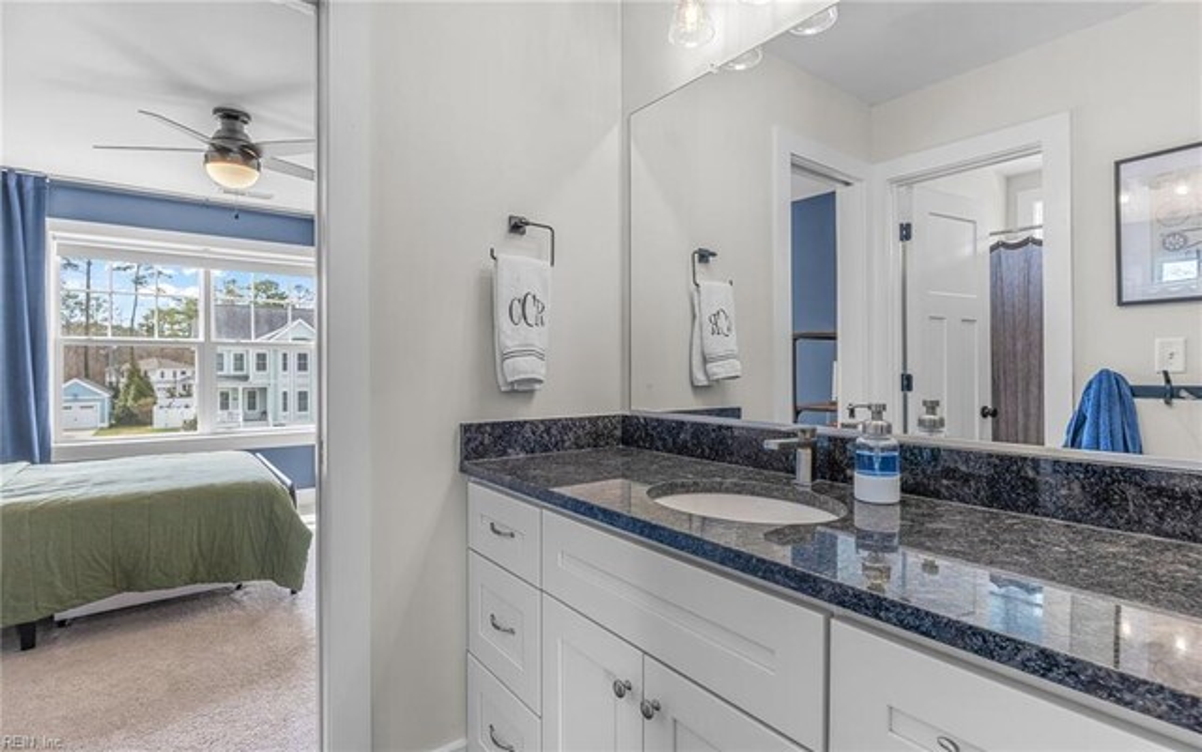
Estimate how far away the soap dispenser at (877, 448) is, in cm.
111.7
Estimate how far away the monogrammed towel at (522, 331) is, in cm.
162.7
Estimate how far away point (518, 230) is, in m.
1.688
